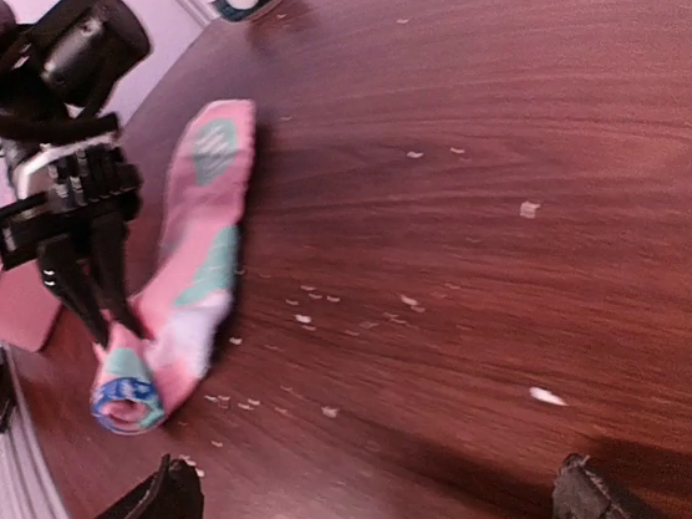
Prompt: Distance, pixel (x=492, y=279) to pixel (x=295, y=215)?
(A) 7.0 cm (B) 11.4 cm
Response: B

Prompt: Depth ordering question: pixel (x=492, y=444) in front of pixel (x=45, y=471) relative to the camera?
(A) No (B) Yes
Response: B

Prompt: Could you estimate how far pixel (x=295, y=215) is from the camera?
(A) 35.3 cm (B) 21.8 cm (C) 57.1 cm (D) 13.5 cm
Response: B

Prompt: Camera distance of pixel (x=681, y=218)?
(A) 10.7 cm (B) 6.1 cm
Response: A

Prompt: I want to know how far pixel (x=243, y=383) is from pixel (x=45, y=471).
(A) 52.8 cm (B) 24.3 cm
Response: B

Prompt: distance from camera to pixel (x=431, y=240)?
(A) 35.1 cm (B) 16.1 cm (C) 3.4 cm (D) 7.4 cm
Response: B

